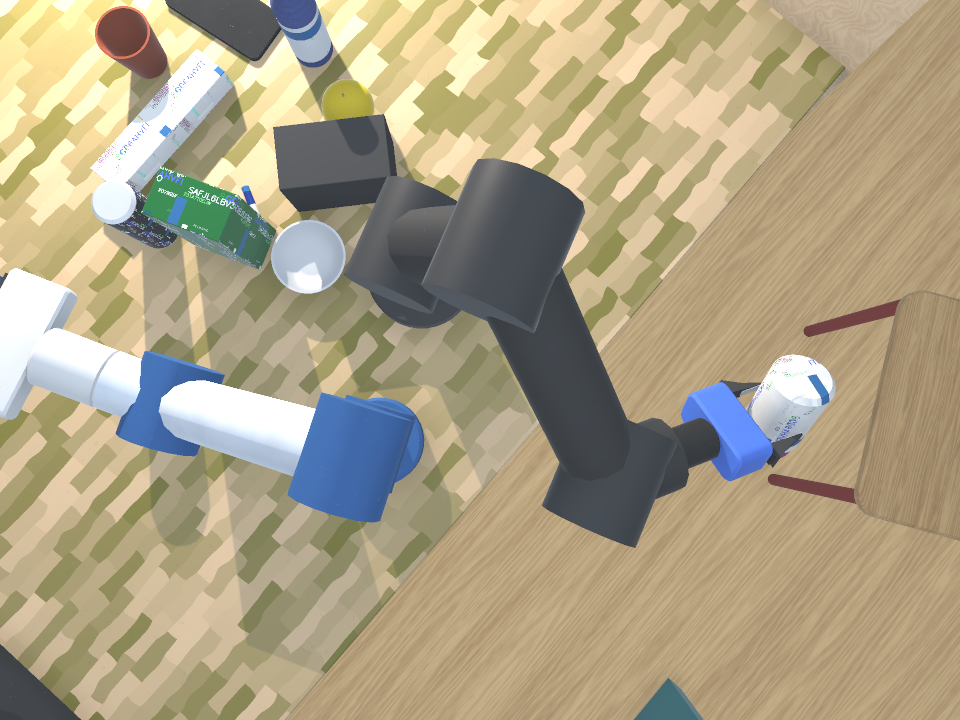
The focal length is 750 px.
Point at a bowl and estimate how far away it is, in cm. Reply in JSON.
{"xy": [308, 256], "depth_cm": 100.4}
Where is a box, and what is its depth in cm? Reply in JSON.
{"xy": [164, 122], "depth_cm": 98.2}
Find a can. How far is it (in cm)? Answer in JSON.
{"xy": [127, 215], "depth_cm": 87.9}
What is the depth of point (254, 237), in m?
0.944
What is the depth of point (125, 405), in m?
0.784
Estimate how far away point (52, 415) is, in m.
0.992
